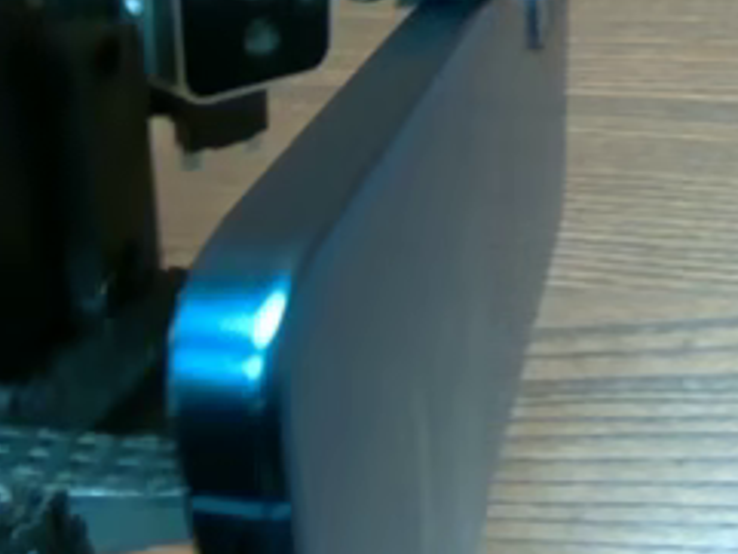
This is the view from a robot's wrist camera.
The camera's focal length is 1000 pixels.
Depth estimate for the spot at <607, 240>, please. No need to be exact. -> 39 centimetres from the camera.
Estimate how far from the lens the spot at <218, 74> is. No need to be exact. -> Roughly 21 centimetres from the viewpoint.
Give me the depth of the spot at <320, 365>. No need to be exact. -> 8 centimetres or so.
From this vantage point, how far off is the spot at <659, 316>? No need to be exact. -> It's about 37 centimetres away.
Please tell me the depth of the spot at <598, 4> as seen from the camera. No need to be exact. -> 45 centimetres or so.
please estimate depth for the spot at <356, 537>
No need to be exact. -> It's 9 centimetres away.
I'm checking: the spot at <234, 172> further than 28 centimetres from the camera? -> Yes
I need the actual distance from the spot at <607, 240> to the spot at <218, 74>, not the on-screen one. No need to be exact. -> 22 centimetres or so.
